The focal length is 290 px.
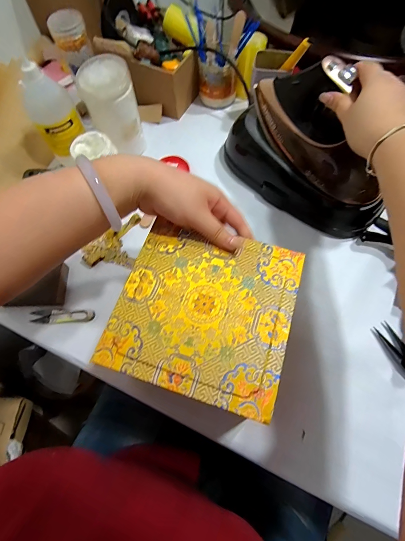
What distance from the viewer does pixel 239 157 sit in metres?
0.555

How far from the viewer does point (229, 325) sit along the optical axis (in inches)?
11.57

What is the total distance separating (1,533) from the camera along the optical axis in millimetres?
172

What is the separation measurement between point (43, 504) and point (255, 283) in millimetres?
250

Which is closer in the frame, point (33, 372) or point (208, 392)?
point (208, 392)

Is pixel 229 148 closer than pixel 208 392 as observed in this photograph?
No

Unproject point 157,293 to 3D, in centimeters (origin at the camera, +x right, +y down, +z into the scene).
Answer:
(-4.9, 2.5, 31.0)

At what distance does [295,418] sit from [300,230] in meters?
0.293

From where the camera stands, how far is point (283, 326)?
0.964ft

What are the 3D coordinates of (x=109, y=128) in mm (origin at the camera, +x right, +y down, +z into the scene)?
(-161, -245, 498)

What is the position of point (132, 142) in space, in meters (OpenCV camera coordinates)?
(-0.131, -0.241, 0.544)

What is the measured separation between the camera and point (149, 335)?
29.3 centimetres

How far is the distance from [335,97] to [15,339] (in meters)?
0.947

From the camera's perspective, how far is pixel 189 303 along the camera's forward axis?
305mm

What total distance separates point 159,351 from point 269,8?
1.683 meters

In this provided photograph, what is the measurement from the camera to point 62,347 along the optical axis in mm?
442

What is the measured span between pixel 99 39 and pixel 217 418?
0.697 metres

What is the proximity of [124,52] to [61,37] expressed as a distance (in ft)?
0.377

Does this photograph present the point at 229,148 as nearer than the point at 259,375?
No

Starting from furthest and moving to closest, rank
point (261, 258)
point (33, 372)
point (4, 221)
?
point (33, 372) > point (261, 258) > point (4, 221)

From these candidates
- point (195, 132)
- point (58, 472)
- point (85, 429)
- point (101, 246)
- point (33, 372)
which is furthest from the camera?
point (33, 372)

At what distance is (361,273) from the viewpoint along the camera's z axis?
456mm

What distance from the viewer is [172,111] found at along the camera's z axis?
609mm
